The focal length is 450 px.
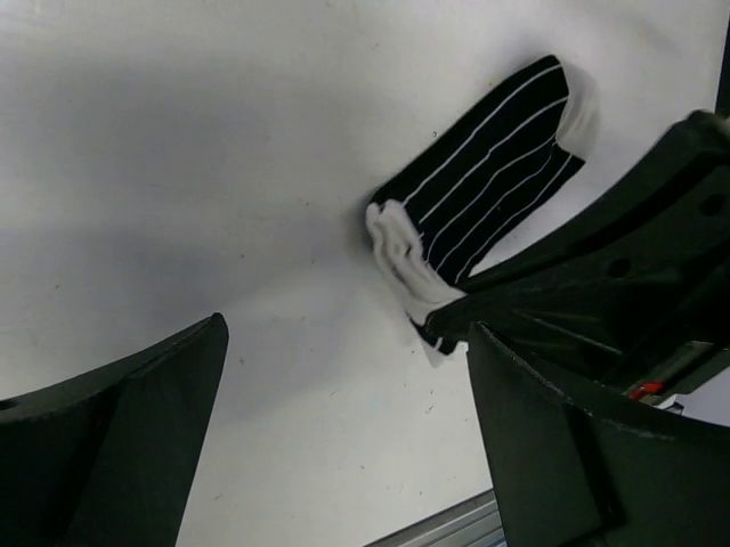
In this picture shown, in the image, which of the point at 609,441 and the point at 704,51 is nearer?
the point at 609,441

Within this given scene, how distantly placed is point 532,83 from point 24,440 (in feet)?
0.843

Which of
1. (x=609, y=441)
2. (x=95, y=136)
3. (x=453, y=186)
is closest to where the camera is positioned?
(x=609, y=441)

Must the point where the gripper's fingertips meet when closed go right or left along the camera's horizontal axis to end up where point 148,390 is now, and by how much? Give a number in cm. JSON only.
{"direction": "left", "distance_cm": 4.1}

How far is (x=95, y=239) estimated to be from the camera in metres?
0.154

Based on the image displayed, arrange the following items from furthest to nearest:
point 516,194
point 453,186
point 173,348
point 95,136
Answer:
point 516,194 > point 453,186 > point 95,136 > point 173,348

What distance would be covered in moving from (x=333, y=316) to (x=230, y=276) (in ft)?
0.197

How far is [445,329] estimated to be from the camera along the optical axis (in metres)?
0.198

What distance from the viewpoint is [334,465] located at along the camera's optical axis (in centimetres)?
26.9

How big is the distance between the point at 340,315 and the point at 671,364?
14.3 centimetres

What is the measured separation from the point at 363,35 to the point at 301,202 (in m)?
0.073

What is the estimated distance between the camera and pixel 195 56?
0.494 feet

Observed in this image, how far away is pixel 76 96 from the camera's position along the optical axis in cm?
13.7

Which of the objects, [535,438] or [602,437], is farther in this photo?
[535,438]

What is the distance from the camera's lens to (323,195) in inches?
7.81

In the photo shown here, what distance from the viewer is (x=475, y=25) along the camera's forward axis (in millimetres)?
212

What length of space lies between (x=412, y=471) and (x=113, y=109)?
0.940 feet

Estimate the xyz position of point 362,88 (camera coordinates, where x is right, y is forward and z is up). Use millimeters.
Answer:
(-1, 190, 81)

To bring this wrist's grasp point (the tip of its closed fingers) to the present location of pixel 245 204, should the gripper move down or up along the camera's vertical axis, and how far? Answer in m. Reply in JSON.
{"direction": "up", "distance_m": 0.047}

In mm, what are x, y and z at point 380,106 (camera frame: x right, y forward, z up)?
(8, 198, 76)

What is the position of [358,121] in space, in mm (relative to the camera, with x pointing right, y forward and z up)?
(-2, 195, 68)

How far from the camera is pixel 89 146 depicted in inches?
5.62

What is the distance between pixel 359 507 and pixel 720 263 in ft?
0.831

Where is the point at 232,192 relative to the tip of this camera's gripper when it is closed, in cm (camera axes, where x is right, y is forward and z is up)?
(-4.6, 2.6, 5.1)

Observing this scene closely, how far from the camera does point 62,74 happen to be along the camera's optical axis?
5.22 inches

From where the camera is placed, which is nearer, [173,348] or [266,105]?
[173,348]

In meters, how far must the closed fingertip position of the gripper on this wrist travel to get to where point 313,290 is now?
0.068
